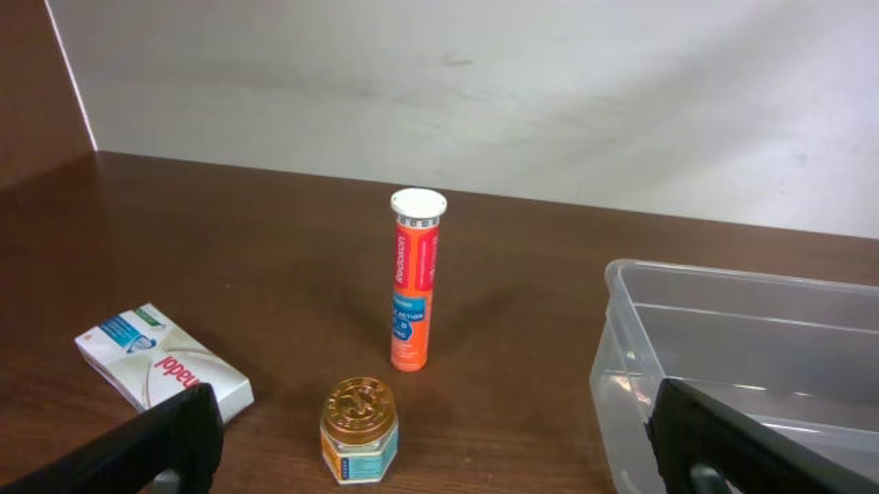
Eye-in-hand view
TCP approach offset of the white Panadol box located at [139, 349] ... 6.4 inches
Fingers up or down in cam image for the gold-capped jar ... down
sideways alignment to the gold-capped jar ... 1.7 inches left
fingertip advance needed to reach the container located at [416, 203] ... 7.5 inches
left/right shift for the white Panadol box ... 7.9 inches left
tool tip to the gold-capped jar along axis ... 4.0 inches
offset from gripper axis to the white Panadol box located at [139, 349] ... 7.9 inches left; 4.6 inches down
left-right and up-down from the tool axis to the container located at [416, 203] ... 0.6 inches left; 1.0 inches down
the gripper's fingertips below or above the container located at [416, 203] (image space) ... below
